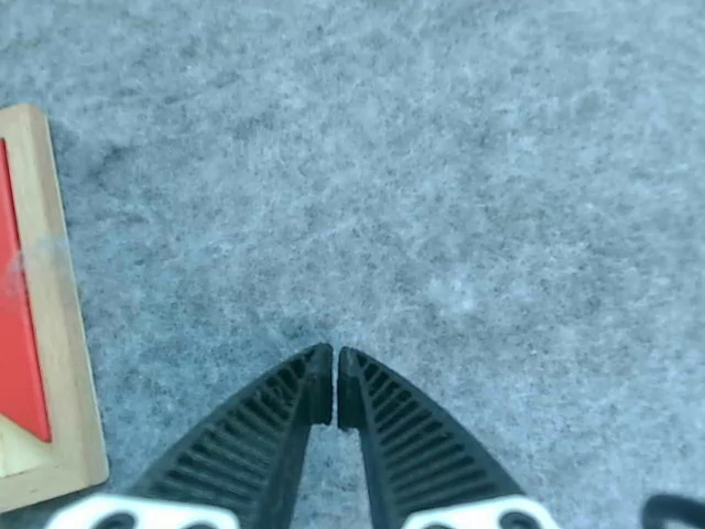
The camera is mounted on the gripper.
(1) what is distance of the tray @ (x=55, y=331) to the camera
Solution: 0.143 meters
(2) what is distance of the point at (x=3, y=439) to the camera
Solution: 0.142 meters
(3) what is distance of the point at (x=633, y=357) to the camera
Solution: 0.131 meters
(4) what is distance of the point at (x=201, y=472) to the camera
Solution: 0.083 meters
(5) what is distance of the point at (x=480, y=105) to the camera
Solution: 0.147 meters
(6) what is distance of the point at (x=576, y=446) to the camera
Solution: 0.128 meters
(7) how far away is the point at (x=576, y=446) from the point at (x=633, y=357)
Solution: 0.028 meters
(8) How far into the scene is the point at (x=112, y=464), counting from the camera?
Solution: 0.141 meters
